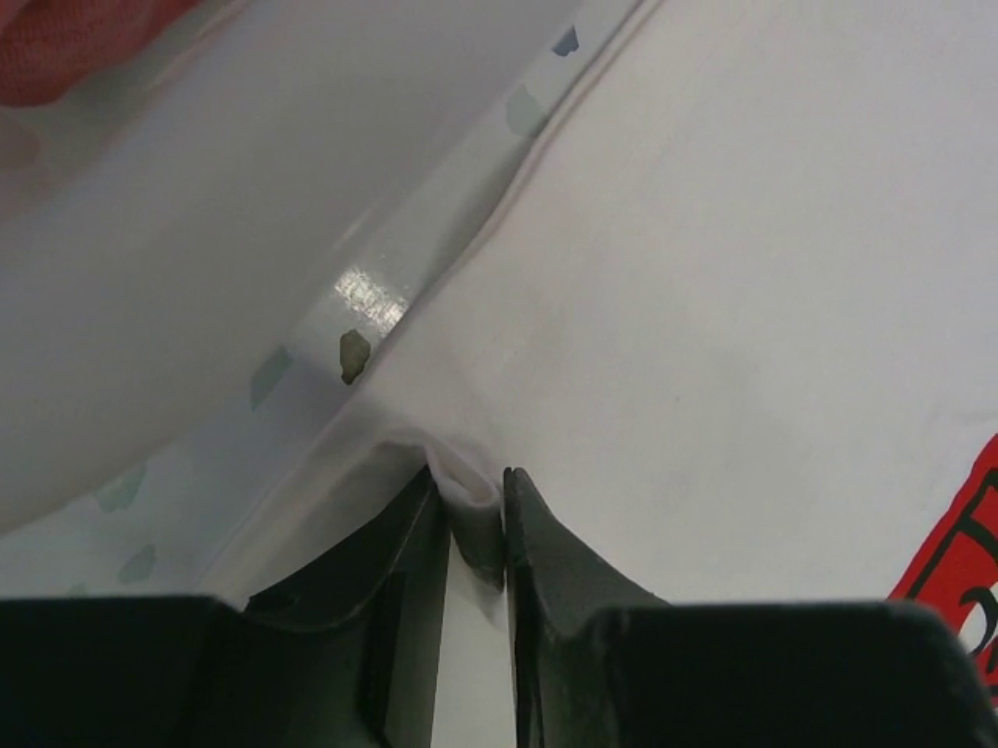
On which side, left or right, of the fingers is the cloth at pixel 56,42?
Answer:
left
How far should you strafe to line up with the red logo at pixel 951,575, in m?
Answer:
right by 0.194 metres
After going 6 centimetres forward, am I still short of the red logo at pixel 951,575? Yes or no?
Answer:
no
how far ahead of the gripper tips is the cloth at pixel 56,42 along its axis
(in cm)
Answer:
3.6 centimetres
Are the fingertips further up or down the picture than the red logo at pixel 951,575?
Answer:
up
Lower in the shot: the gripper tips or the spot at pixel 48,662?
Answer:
the spot at pixel 48,662
